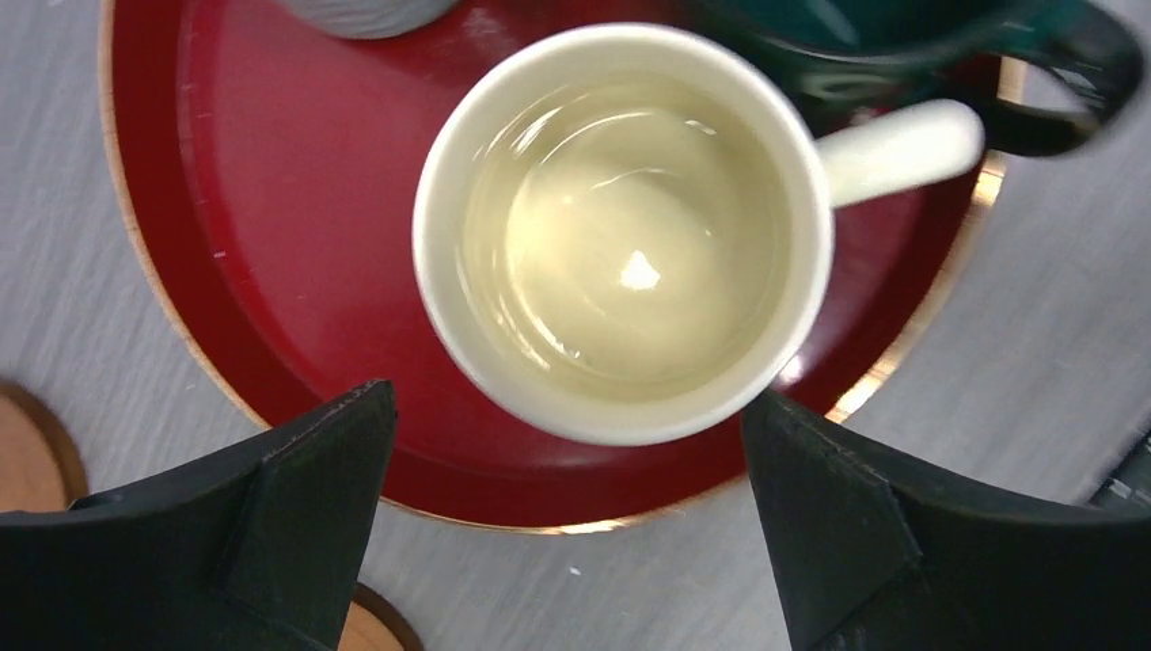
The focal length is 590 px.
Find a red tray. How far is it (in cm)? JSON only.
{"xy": [273, 121], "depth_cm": 22.9}
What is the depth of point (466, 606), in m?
0.241
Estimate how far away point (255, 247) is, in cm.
23.6
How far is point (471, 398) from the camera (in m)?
0.227
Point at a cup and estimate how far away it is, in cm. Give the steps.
Pixel: (916, 145)
Edge pixels: (517, 55), (809, 328)
Size in the image = sqrt((809 - 517)**2 + (328 - 55)**2) = 400 px
Actual size ~ 8.5 cm
Distance = focal length * actual size / size in the image = 590 * 8.5 / 400 = 12.5 cm
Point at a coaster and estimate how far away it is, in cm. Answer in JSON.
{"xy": [41, 468], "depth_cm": 26.2}
